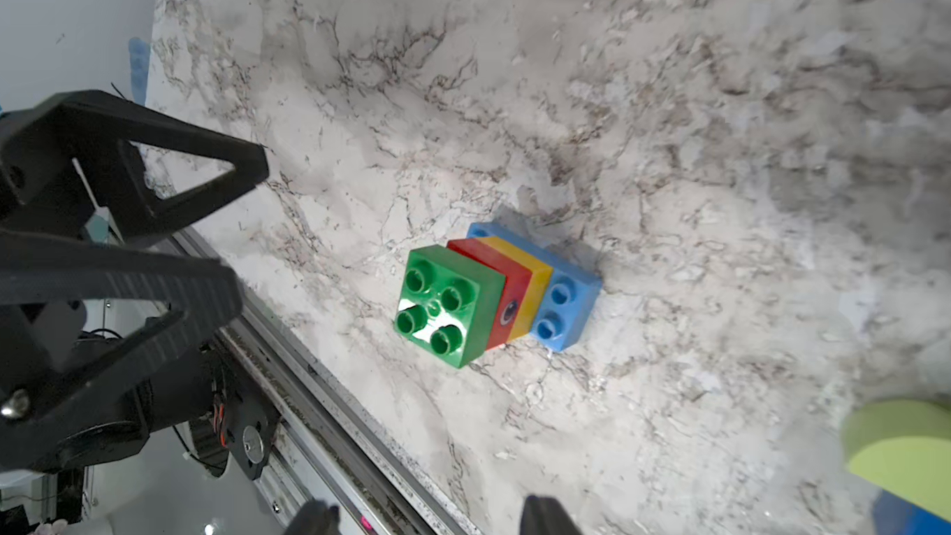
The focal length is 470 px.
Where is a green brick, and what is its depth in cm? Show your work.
Position in the image: (452, 287)
Edge pixels: (431, 352), (461, 255)
Size in the image = sqrt((461 - 431)**2 + (352 - 255)**2) = 102 px
Real size ~ 3.5 cm
Depth = focal length * real size / size in the image = 470 * 3.5 / 102 = 16.1 cm
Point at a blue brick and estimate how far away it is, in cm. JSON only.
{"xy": [574, 290], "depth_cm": 20.0}
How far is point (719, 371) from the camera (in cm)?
18.3
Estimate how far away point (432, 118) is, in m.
0.265
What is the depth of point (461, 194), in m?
0.256
